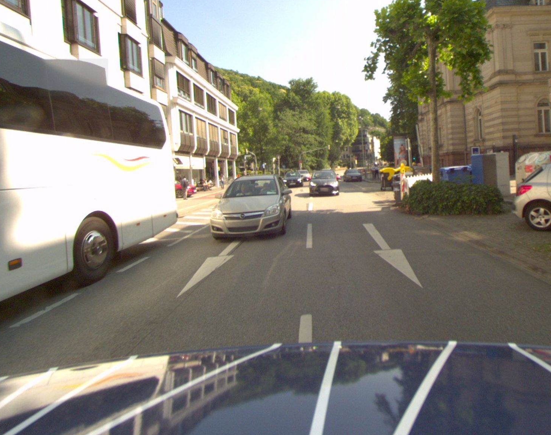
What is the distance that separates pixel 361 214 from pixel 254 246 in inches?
201

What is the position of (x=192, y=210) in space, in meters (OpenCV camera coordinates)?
(-3.89, -0.43, 18.07)

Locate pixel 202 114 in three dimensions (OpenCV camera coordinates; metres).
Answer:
(-6.87, -10.27, 34.34)

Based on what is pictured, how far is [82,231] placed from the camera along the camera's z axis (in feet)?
19.0

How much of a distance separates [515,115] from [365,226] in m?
19.9

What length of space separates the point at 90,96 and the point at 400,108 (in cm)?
5056

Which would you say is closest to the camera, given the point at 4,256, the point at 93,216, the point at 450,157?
the point at 4,256

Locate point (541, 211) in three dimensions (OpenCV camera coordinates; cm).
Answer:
(545, -6, 614)

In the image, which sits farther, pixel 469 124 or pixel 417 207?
pixel 469 124

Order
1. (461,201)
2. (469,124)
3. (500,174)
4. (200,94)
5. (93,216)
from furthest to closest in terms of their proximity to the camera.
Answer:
(200,94)
(469,124)
(500,174)
(461,201)
(93,216)

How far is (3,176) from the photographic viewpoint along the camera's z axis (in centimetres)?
446

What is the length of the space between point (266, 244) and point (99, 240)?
10.6 feet

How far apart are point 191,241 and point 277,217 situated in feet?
9.18

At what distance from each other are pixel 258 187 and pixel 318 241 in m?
2.17

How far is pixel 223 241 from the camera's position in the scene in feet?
25.7

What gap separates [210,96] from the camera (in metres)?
38.8

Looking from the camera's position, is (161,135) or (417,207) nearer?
(161,135)

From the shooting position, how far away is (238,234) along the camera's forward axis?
7758mm

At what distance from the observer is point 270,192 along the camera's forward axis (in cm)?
990

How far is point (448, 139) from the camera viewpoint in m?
28.1

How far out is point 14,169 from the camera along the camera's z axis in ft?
15.1

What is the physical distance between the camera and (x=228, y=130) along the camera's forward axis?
45.3m
